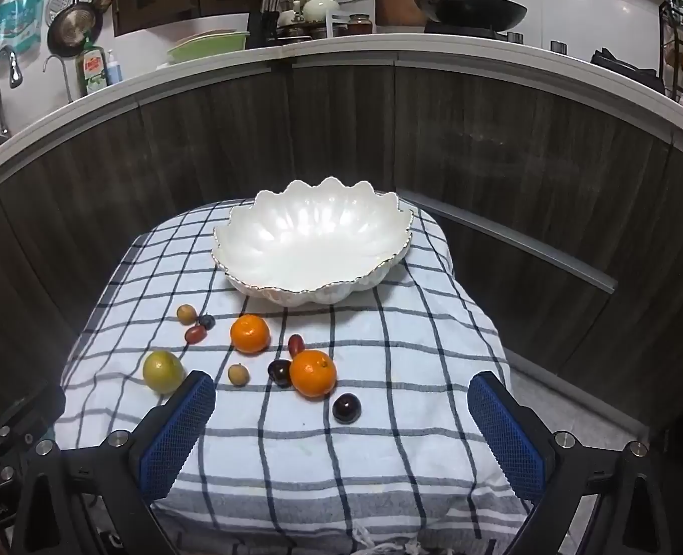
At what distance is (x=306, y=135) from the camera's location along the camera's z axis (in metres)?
0.854

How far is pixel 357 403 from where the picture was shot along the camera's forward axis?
0.862 ft

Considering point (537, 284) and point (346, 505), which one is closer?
point (346, 505)

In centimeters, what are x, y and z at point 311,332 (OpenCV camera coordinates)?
(-3.5, 6.4, 35.7)

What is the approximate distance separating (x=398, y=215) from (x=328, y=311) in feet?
0.584

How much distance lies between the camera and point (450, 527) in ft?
0.597

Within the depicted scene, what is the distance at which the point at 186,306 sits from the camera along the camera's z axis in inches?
14.58

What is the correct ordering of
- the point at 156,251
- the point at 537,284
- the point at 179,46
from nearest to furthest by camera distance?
1. the point at 156,251
2. the point at 537,284
3. the point at 179,46

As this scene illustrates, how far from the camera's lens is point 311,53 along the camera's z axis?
0.643 m

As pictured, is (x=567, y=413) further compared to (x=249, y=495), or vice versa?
(x=567, y=413)

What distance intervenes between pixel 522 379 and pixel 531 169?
59.7cm

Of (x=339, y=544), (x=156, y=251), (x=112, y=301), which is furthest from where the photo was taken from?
(x=156, y=251)

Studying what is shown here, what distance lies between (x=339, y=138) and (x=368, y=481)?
78.1 cm

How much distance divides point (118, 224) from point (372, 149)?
0.661 metres

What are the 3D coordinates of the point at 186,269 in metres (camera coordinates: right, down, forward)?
(-0.252, -0.014, 0.461)

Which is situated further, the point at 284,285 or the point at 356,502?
the point at 284,285

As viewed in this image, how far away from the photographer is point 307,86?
29.19 inches

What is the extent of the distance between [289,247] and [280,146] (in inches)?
21.71

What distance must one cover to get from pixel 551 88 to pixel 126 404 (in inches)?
30.66

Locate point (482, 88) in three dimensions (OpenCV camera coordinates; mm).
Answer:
(267, -359, 461)

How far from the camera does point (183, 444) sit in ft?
0.254

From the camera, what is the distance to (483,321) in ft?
1.135

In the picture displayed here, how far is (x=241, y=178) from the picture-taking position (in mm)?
838
